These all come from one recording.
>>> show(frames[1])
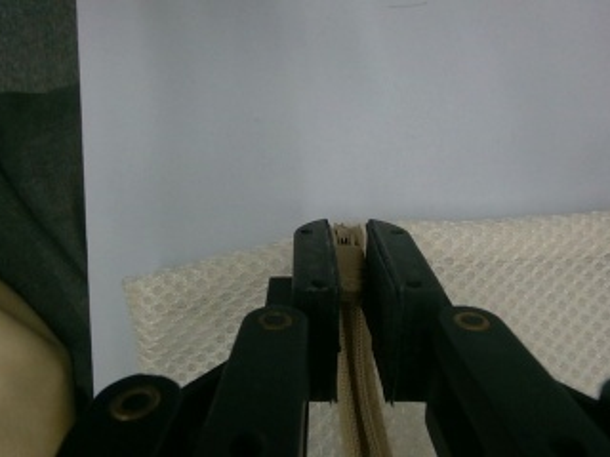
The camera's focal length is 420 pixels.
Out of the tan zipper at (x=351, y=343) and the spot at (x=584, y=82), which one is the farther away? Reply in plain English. Given the tan zipper at (x=351, y=343) and the spot at (x=584, y=82), the farther one from the lens is the spot at (x=584, y=82).
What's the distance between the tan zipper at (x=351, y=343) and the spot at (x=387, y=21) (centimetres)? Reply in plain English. The direct distance between the tan zipper at (x=351, y=343) and the spot at (x=387, y=21) works out to 10.9 cm.
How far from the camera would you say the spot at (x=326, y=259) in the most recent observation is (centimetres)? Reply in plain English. Looking through the camera, the spot at (x=326, y=259) in the most recent observation is about 8.3 cm away.
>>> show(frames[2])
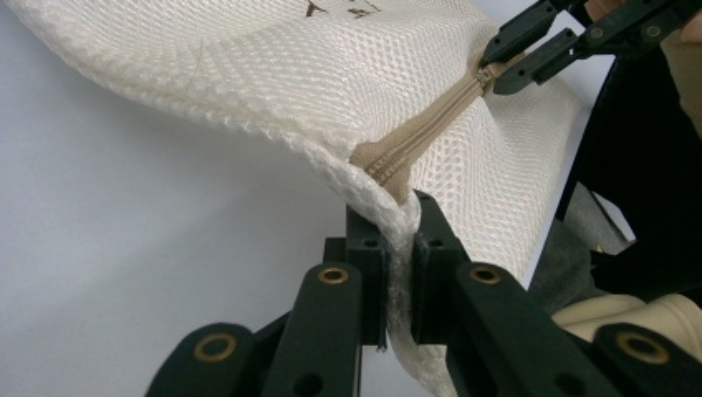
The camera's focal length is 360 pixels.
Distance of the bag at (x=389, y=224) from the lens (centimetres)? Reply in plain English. The camera is separated from the bag at (x=389, y=224) by 8.0 cm.
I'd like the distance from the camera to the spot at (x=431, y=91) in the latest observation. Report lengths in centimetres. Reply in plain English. Measured from the camera, the spot at (x=431, y=91) in the latest observation is 16.8 cm away.
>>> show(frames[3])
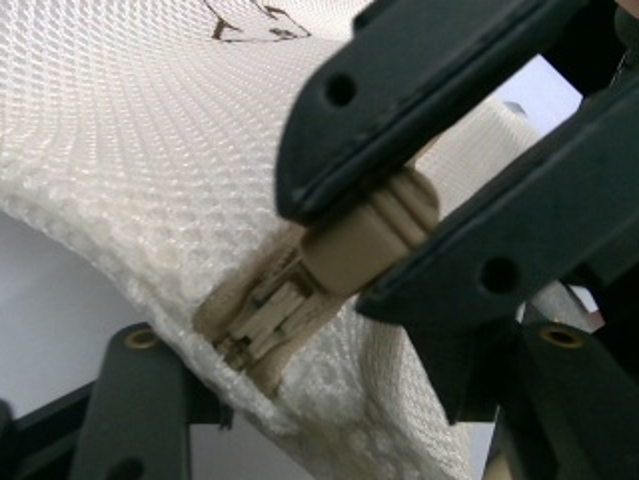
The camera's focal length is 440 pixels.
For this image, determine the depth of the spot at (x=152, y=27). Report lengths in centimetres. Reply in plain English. The spot at (x=152, y=27) appears at a camera distance of 13.9 cm.
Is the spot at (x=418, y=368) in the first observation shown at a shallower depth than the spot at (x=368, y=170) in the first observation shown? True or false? True.
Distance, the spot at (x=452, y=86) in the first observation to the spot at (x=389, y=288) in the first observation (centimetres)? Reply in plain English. From the spot at (x=452, y=86) in the first observation to the spot at (x=389, y=288) in the first observation it is 9.0 cm.
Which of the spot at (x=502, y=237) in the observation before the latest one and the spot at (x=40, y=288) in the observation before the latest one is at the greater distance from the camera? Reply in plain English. In terms of distance to the camera, between the spot at (x=502, y=237) in the observation before the latest one and the spot at (x=40, y=288) in the observation before the latest one the larger belongs to the spot at (x=502, y=237) in the observation before the latest one.
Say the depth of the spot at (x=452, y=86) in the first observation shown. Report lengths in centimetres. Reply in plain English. By my estimate, the spot at (x=452, y=86) in the first observation shown is 13.6 cm from the camera.
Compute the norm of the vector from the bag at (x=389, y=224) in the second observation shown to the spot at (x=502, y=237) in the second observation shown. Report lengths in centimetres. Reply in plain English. Measured in 3D, the distance from the bag at (x=389, y=224) in the second observation shown to the spot at (x=502, y=237) in the second observation shown is 8.7 cm.
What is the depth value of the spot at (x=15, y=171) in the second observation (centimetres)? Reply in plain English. The range from the camera to the spot at (x=15, y=171) in the second observation is 9.8 cm.
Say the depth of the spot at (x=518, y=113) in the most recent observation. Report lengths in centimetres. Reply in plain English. From where the picture was taken, the spot at (x=518, y=113) in the most recent observation is about 31.0 cm away.
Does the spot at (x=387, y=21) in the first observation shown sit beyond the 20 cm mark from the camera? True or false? False.
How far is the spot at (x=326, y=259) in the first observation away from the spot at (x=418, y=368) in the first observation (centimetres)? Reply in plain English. The distance separating the spot at (x=326, y=259) in the first observation and the spot at (x=418, y=368) in the first observation is roughly 2.6 cm.
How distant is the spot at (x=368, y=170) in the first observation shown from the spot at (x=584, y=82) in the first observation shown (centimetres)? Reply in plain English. The actual distance between the spot at (x=584, y=82) in the first observation shown and the spot at (x=368, y=170) in the first observation shown is close to 7.7 cm.
